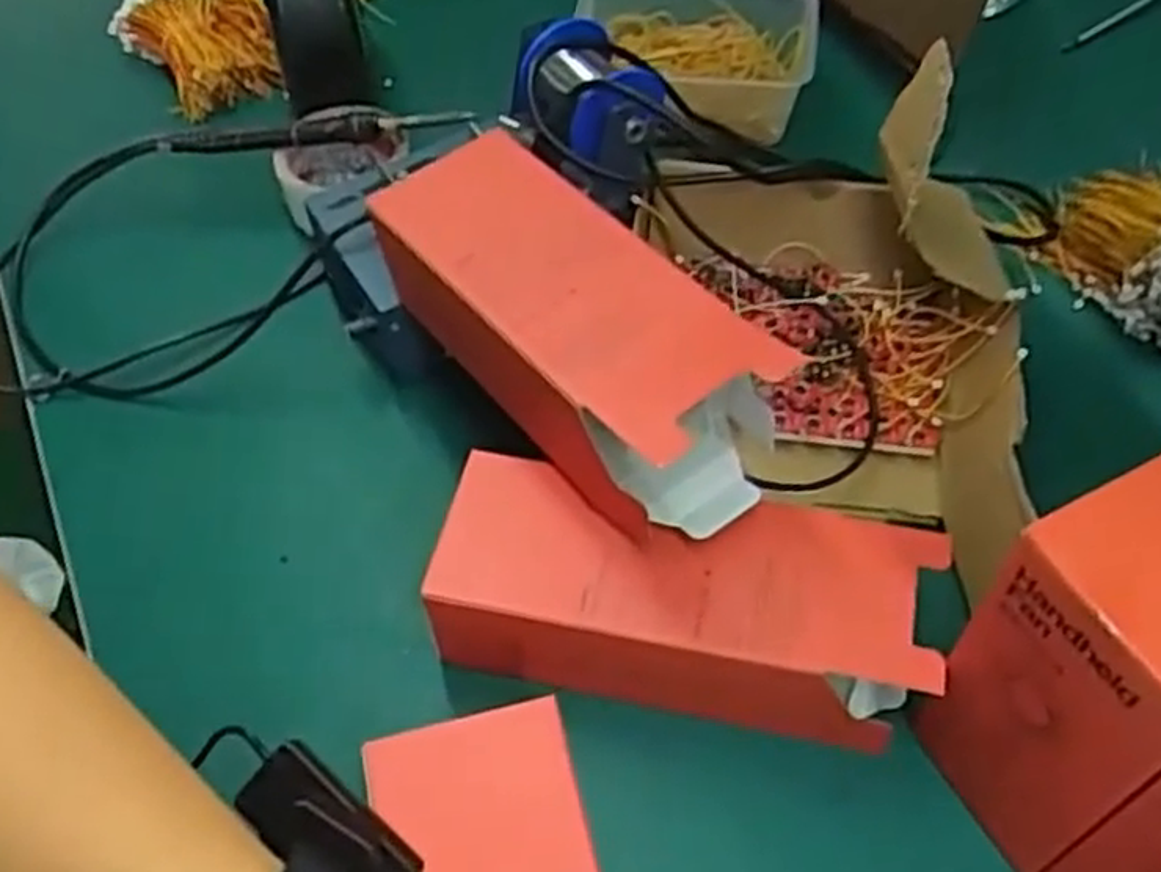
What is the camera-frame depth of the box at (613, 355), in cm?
52.0
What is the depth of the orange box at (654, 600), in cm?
52.7
